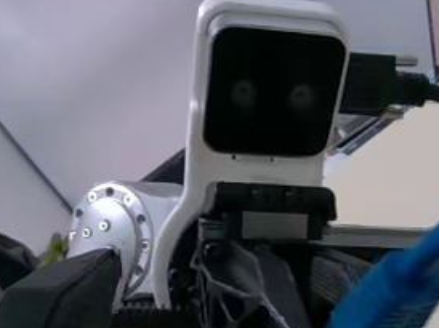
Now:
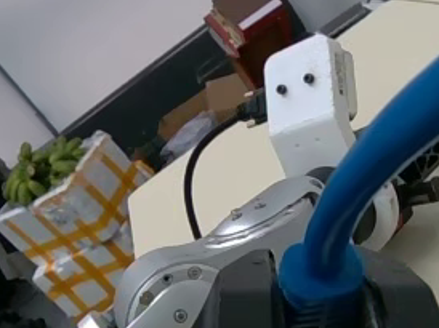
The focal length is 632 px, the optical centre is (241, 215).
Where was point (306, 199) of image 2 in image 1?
hidden
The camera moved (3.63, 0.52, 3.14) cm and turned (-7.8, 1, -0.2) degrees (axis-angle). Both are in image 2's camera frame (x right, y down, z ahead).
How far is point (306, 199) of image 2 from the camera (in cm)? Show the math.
Same point in image 1: hidden, so can't triangulate
Depth ≈ 28.0 cm
